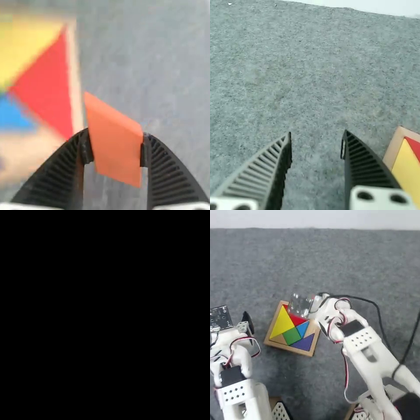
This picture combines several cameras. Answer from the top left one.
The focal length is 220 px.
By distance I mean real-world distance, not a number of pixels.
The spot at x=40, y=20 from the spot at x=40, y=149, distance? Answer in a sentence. My estimate is 4.2 inches.
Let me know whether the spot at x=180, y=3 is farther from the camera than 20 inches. Nope.
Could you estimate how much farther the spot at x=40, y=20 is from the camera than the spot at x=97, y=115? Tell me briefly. 3.1 inches.
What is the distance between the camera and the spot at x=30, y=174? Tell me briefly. Looks like 6.9 inches.
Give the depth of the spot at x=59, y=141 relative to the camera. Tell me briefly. 7.7 inches.
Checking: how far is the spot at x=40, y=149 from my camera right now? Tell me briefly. Maybe 7.4 inches.
